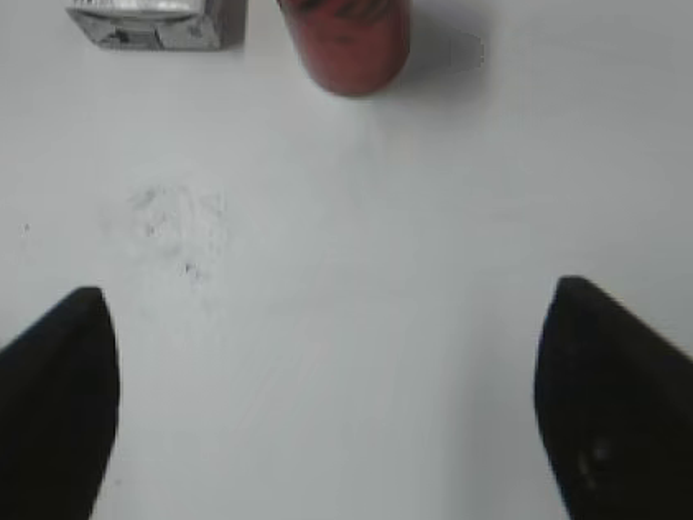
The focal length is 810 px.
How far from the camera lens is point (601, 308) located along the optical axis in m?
0.108

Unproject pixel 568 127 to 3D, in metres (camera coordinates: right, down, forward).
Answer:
(0.103, -0.062, 0.373)

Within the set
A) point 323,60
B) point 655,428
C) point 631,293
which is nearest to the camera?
point 655,428

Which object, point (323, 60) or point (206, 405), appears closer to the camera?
point (323, 60)

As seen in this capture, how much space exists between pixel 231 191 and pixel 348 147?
0.059m

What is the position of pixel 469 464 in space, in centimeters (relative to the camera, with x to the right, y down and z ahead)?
(5.4, 8.8, 36.3)

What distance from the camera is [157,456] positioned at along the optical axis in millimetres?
372

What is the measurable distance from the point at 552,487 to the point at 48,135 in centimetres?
28.2

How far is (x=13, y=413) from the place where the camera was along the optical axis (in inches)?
3.49

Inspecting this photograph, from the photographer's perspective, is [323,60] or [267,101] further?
[267,101]

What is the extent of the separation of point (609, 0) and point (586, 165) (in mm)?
81

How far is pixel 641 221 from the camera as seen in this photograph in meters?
0.368

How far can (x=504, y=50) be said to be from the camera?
37.9 cm

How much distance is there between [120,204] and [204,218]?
0.041 metres

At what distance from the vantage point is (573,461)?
4.40 inches

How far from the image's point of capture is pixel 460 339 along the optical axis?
368 millimetres

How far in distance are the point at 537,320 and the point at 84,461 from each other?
284 mm

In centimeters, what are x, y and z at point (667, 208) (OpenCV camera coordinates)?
(14.5, -2.4, 36.7)

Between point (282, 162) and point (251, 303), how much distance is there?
6.8 centimetres

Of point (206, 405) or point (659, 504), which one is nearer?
point (659, 504)

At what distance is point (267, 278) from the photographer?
0.376 meters

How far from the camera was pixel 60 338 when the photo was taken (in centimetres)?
10.2

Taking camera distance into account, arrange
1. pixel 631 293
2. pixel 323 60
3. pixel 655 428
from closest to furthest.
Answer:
pixel 655 428
pixel 323 60
pixel 631 293
